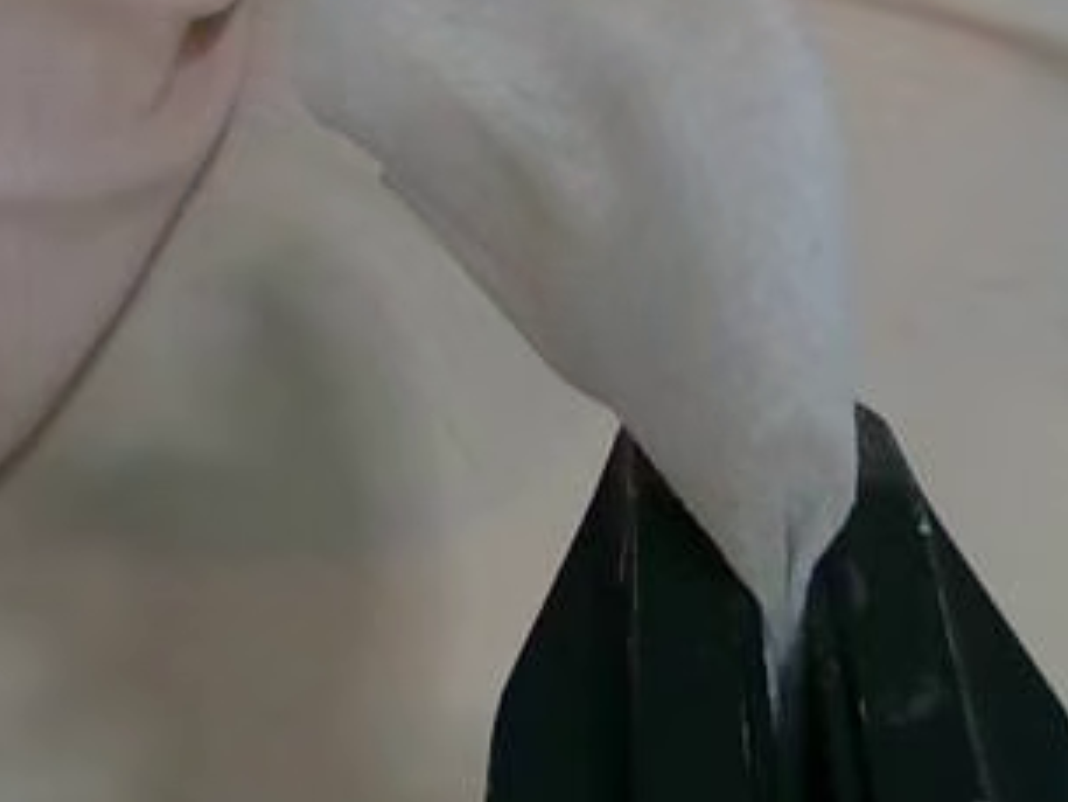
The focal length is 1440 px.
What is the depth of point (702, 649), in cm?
7.2
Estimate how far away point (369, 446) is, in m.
0.363
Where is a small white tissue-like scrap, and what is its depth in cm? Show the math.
Location: (541, 33)
Edges: (459, 261), (789, 12)
Size in the image = sqrt((789 - 459)^2 + (261 - 12)^2) = 413 px
Actual size ≈ 2.6 cm
Distance from the camera = focal length * actual size / size in the image = 1440 * 2.6 / 413 = 9.1 cm
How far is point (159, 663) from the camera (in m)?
0.338
